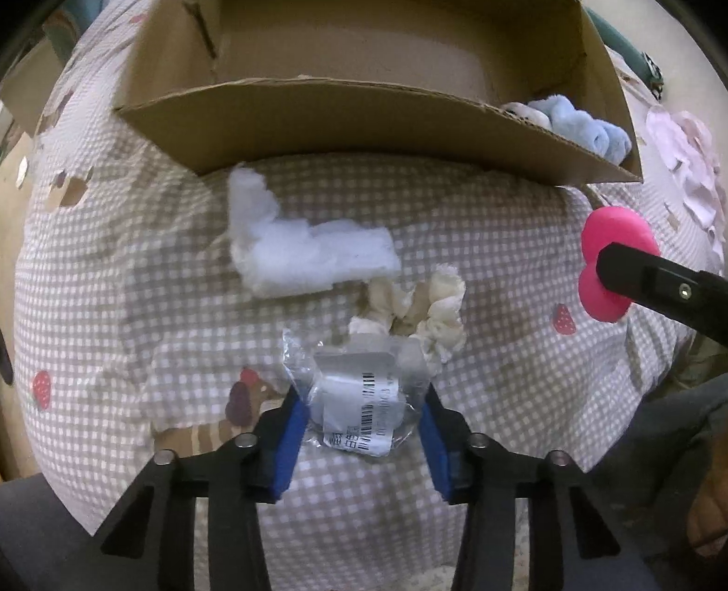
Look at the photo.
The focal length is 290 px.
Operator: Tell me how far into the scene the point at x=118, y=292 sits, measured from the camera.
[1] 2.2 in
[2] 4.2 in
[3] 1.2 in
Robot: [2] 4.2 in
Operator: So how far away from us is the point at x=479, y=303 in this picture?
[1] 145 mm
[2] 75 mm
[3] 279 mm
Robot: [1] 145 mm
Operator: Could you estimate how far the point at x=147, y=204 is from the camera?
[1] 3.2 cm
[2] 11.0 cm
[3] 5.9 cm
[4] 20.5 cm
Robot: [2] 11.0 cm
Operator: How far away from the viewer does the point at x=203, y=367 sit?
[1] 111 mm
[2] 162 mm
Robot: [1] 111 mm
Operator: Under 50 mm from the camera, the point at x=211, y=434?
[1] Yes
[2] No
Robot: [2] No
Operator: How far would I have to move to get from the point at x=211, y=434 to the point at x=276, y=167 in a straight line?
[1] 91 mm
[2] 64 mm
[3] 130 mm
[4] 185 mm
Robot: [3] 130 mm
